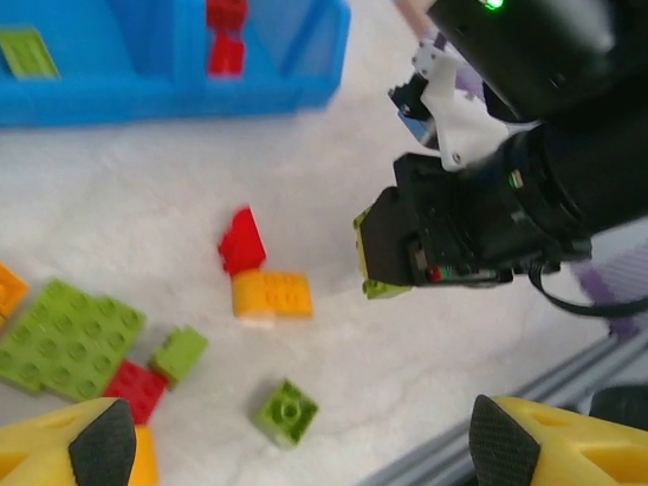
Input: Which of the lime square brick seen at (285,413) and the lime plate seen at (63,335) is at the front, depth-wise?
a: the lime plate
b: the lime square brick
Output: a
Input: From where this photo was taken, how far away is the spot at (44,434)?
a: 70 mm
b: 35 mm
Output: a
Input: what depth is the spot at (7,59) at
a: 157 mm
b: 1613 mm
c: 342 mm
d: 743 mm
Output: c
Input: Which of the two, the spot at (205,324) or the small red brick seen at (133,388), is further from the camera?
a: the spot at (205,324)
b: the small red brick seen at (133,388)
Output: a
